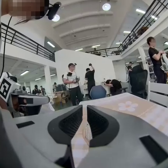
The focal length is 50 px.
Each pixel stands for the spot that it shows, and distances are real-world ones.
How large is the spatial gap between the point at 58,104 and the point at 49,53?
3576 millimetres

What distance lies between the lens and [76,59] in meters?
3.394

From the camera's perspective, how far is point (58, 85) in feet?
10.325

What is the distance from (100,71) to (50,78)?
3.113 meters

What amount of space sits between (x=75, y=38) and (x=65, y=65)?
4.186 meters

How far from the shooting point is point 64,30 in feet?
12.567

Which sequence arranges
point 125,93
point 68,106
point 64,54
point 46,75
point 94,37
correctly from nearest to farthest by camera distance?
point 125,93 → point 68,106 → point 46,75 → point 64,54 → point 94,37

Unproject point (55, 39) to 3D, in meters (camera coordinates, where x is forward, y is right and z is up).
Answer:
(4.020, -2.766, 4.194)

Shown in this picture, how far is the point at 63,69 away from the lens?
367.7cm

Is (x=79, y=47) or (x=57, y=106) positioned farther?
(x=79, y=47)

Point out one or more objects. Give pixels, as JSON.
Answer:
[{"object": "holder", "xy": [86, 131]}]

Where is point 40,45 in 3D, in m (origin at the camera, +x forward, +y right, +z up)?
(2.392, -2.685, 2.316)

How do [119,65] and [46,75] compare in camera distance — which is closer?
[46,75]

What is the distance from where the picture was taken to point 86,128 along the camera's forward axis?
29.5 centimetres

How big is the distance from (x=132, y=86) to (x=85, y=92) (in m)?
2.500

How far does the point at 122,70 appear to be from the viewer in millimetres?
4947

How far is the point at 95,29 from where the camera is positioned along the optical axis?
3.988m

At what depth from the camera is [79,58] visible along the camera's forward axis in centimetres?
334.9
